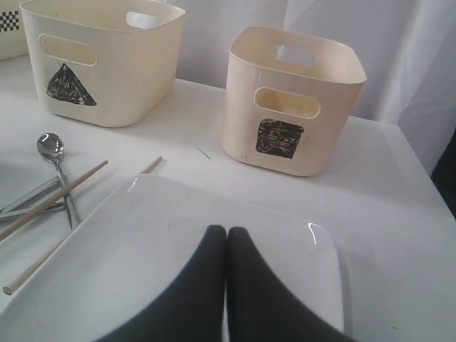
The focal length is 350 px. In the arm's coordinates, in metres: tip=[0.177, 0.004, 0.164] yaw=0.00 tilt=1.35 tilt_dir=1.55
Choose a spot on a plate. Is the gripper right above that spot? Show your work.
Plate: pixel (143, 236)
Where the gripper would land: below the picture
Error right in the picture ≈ -0.060 m
Error up in the picture ≈ 0.164 m
Picture right, in the arm's axes = (cos(yaw), sin(yaw)) = (cos(0.00), sin(0.00)) = (1.000, 0.000)
Picture up, in the arm's axes = (-sin(yaw), cos(yaw)) = (0.000, 1.000)
Move = error right × picture right + error up × picture up = -0.060 × (1.000, 0.000) + 0.164 × (0.000, 1.000) = (-0.060, 0.164) m
New position = tip + move = (0.177, 0.004) + (-0.060, 0.164) = (0.117, 0.168) m
Length of the move = √((-0.060)² + 0.164²) = 0.175 m
Lined up (within 0.02 m)? 0.175 ≥ 0.02, so no
